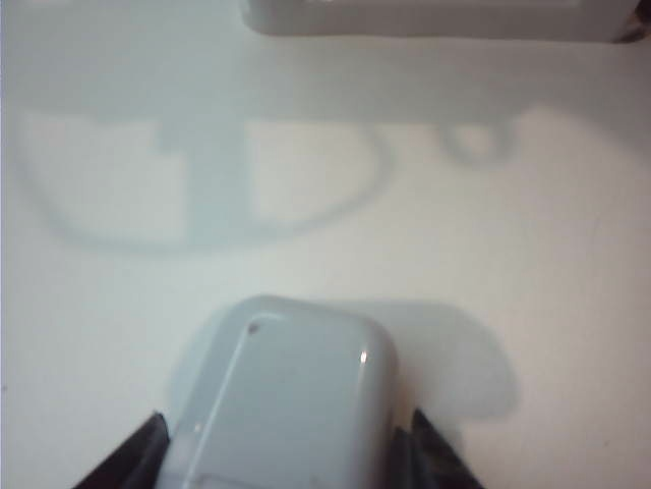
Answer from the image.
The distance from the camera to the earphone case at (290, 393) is 9 cm.
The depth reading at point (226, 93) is 17 cm.
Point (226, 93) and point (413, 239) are 9 cm apart.
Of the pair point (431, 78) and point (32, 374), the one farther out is point (431, 78).
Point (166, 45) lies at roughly 18 cm from the camera.
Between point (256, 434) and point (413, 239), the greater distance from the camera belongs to point (413, 239).
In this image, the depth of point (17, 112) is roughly 17 cm.
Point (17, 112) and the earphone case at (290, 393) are 15 cm apart.
